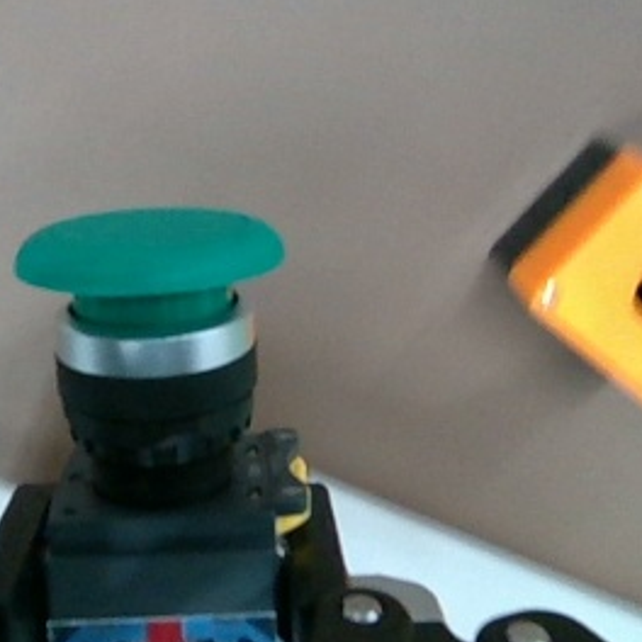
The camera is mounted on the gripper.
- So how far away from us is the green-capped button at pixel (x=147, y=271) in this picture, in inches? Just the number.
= 5.2
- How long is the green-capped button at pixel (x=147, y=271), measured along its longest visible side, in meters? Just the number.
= 0.036
